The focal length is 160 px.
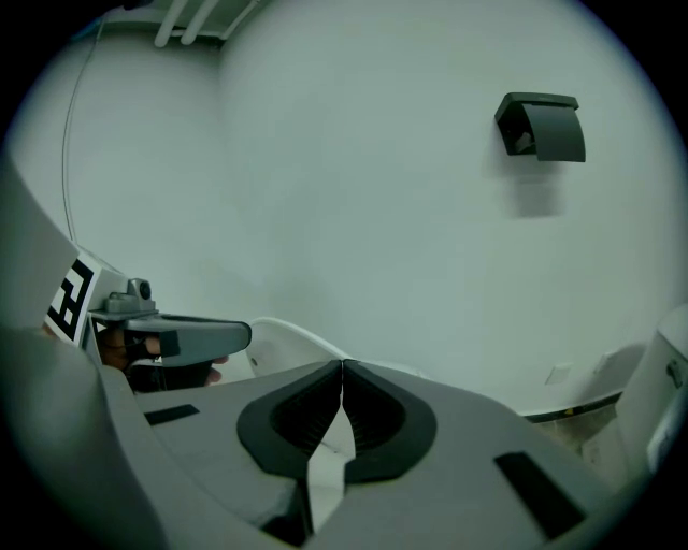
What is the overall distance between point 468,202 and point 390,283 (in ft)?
0.95

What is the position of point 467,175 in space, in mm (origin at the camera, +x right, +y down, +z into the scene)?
(272, -219, 275)

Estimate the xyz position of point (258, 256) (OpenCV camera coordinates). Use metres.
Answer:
(-0.420, -0.088, 0.736)

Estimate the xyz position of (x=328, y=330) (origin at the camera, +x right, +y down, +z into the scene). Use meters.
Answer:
(-0.068, 0.242, 0.672)

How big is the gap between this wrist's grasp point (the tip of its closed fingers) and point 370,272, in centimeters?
39.3

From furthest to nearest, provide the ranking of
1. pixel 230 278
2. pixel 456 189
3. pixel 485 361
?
pixel 230 278, pixel 485 361, pixel 456 189

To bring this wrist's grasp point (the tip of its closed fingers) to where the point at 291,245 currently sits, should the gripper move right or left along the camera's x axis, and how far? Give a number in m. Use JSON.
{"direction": "left", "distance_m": 0.197}

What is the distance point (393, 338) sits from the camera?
527 mm

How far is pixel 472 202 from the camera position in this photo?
29.1 centimetres

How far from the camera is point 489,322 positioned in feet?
1.14

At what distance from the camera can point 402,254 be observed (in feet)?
1.37

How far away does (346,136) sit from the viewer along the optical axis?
14.45 inches

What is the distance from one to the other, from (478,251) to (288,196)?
23.86 inches

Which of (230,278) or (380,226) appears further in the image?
(230,278)

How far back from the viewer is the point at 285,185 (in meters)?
0.52

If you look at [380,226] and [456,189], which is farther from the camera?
[380,226]

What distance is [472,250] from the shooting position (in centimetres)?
32.6

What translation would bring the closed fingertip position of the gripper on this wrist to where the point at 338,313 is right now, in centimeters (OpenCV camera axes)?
(-1.7, 9.8, 50.5)

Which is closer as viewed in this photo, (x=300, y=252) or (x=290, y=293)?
(x=300, y=252)

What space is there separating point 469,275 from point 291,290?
2.154ft

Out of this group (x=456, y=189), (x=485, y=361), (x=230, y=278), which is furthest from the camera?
(x=230, y=278)

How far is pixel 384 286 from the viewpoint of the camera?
1.570 ft

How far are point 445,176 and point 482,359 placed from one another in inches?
21.24

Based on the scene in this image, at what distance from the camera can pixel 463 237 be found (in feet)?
1.07

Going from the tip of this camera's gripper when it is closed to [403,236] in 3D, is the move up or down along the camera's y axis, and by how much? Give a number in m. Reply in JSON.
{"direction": "up", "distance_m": 0.150}

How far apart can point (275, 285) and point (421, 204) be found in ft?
2.25

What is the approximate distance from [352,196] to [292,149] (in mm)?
281
